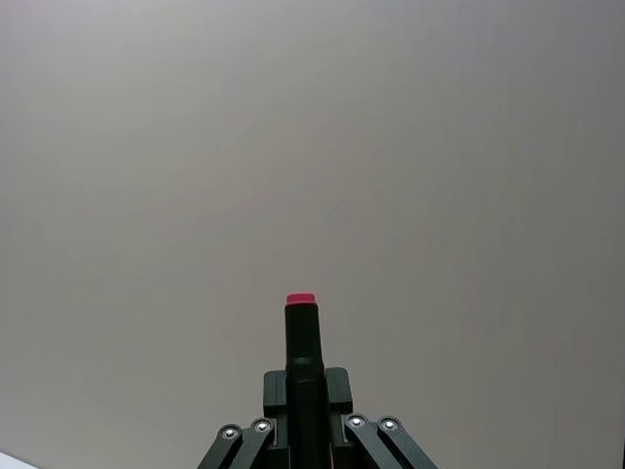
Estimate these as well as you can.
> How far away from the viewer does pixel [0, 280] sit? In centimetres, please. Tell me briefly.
Looks like 59.7 centimeters.
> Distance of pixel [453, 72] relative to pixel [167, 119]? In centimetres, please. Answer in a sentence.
The distance is about 28.1 centimeters.
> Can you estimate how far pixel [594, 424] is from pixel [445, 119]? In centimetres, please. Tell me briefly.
Looks like 23.7 centimeters.
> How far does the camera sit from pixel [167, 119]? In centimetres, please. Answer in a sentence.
It's about 47.3 centimeters away.
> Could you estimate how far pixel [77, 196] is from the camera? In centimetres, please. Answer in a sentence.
That's 53.1 centimeters.
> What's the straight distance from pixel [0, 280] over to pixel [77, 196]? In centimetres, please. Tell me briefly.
Approximately 18.7 centimeters.
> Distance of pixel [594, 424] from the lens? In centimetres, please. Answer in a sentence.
It's 31.6 centimeters away.
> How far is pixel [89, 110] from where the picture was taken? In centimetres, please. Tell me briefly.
52.2 centimeters or so.
